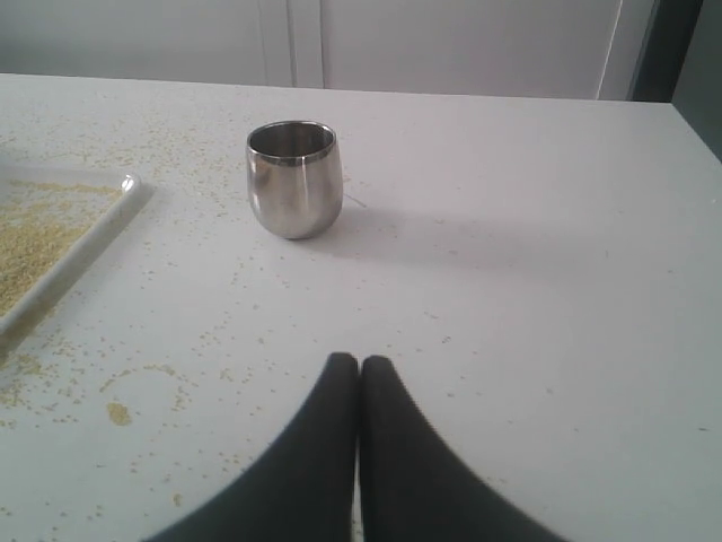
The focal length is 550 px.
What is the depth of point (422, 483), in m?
0.068
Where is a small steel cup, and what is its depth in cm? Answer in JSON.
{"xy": [295, 180], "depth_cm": 41.7}
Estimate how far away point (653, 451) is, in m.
0.299
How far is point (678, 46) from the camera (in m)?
0.907
